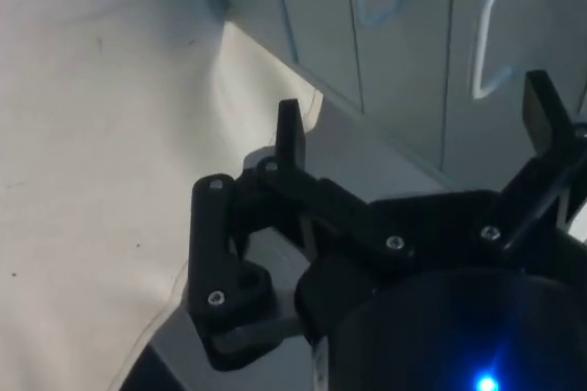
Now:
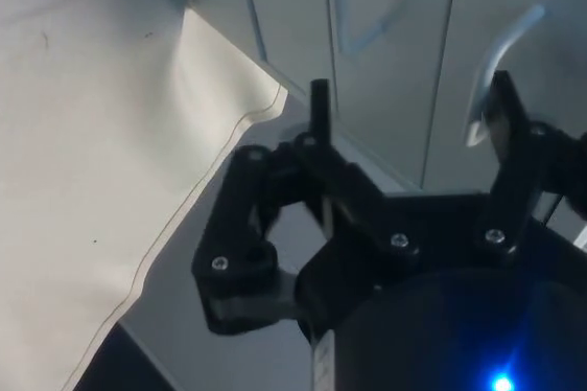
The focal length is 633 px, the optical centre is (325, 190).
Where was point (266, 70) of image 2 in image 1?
[299, 73]
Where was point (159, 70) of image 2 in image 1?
[200, 78]
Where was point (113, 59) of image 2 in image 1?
[158, 64]
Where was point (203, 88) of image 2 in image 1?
[240, 98]
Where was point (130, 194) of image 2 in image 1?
[171, 200]
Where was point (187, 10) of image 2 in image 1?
[227, 23]
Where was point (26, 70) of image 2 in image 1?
[81, 70]
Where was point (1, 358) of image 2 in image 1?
[46, 357]
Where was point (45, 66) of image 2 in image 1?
[97, 67]
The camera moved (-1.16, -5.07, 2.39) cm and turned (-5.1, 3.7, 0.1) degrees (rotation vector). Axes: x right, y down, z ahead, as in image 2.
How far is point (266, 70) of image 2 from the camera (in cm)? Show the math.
Same point in image 1: (299, 73)
Lens distortion: small
With the camera's turn undone = (299, 73) rotated by (5.1, -3.7, -0.1) degrees = (257, 13)
Parallax in y = 13 - 70 = -57 px
Pixels from centre = 13 - 190 = -177 px
Depth = (focal length * move down - pixels from centre * move ahead) / parallax = (633 * (-5.07) - (-177) * 2.39) / (-57) = (-3209.31 - (-423.03)) / (-57) = -2786.28 / (-57) = 48.9 cm
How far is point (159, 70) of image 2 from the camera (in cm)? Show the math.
Same point in image 1: (200, 78)
Lens distortion: small
With the camera's turn undone = (200, 78) rotated by (5.1, -3.7, -0.1) degrees = (154, 17)
Parallax in y = 17 - 70 = -53 px
Pixels from centre = 17 - 190 = -173 px
Depth = (focal length * move down - pixels from centre * move ahead) / parallax = (633 * (-5.07) - (-173) * 2.39) / (-53) = (-3209.31 - (-413.47)) / (-53) = -2795.84 / (-53) = 52.8 cm
